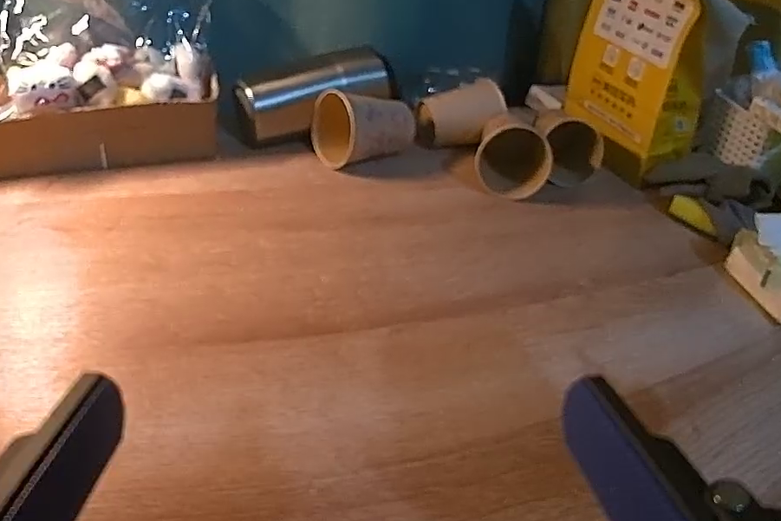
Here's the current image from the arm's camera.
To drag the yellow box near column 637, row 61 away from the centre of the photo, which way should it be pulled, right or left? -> Right.
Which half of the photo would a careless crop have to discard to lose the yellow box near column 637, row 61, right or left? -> Right.
